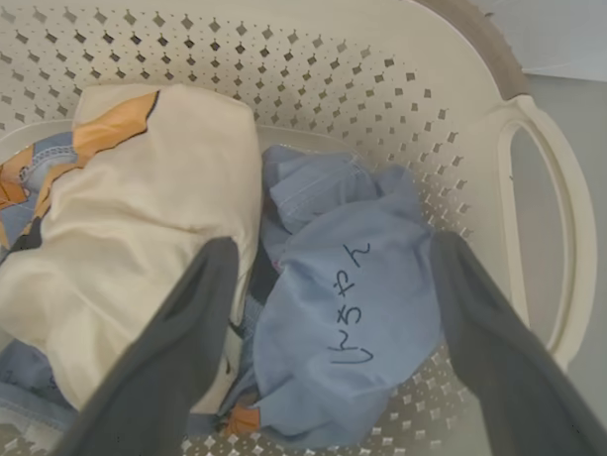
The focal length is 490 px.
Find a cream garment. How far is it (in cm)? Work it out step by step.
Location: (161, 194)
Edges: (66, 398), (216, 94)
Apparent size = √((216 − 66)² + (398 − 94)²) = 339 px
Physical size ≈ 15.0 cm
Depth = focal length × physical size ÷ apparent size = 490 × 15.0 ÷ 339 = 21.7 cm
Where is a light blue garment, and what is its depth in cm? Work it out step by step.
Location: (346, 338)
Edges: (340, 445), (356, 163)
Apparent size = √((356 − 340)² + (445 − 163)²) = 282 px
Physical size ≈ 12.7 cm
Depth = focal length × physical size ÷ apparent size = 490 × 12.7 ÷ 282 = 22.1 cm
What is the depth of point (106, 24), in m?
0.222
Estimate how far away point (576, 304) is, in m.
0.173
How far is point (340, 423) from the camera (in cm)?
20.9
